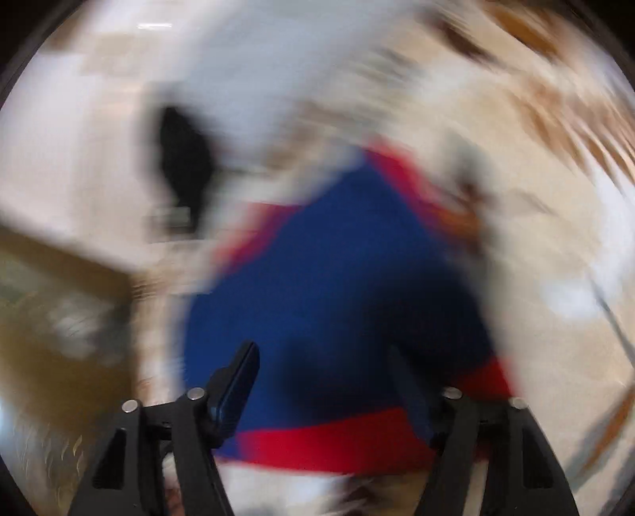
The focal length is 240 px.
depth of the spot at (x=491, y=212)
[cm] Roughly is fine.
approx. 12 cm

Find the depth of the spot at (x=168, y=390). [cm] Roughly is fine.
approx. 38 cm

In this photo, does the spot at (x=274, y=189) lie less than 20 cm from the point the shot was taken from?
no

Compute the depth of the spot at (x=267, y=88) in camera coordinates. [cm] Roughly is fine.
approx. 27 cm

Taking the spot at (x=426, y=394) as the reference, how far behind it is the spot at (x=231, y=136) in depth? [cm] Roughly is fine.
approx. 25 cm

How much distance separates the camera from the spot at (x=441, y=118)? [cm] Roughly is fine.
approx. 15 cm

